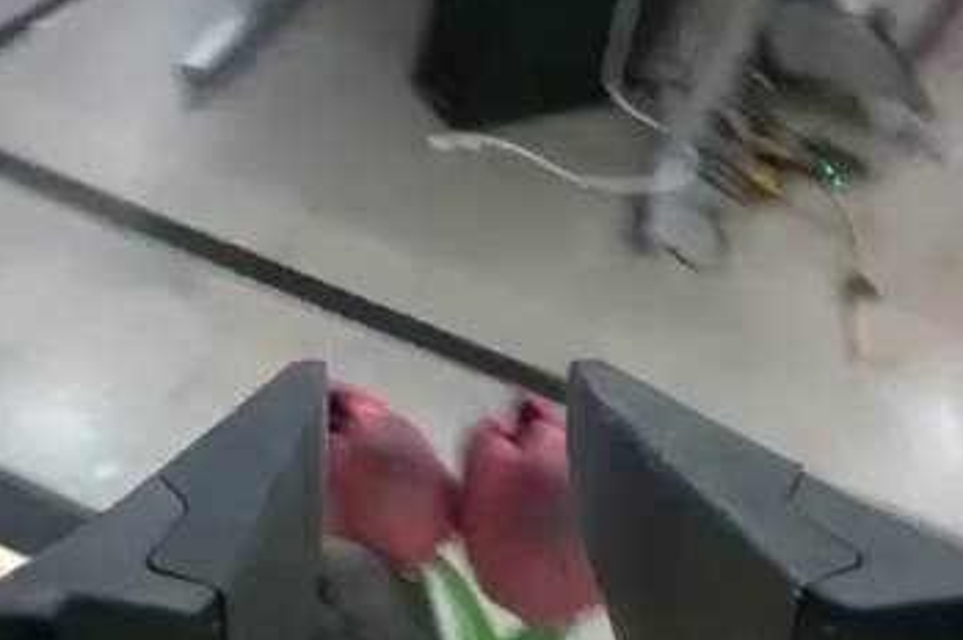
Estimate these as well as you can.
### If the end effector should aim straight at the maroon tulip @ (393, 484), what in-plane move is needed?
0.9 cm to the left / 5.1 cm down.

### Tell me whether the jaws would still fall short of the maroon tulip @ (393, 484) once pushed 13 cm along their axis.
No.

